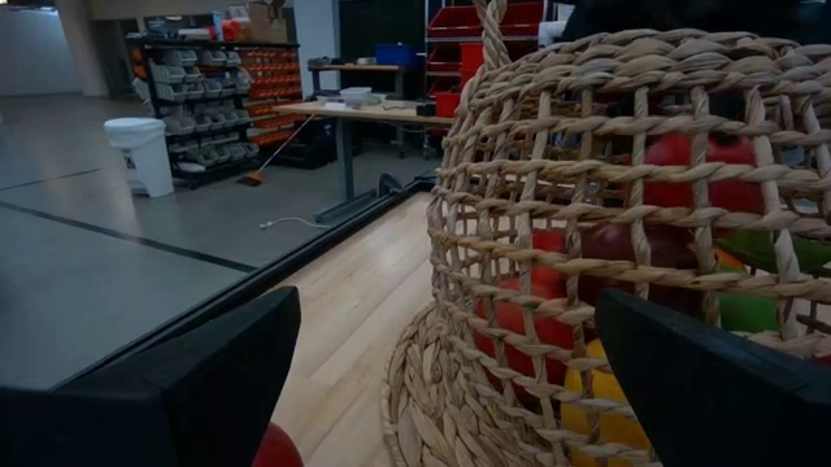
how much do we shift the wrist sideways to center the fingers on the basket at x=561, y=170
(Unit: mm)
56 right
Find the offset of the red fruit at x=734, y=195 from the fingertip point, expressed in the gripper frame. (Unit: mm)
119 right, 13 up, 70 forward
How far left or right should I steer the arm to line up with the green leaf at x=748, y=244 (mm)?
123 right
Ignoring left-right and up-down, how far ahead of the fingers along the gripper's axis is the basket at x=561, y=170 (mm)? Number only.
97
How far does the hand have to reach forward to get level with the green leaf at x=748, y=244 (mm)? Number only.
60
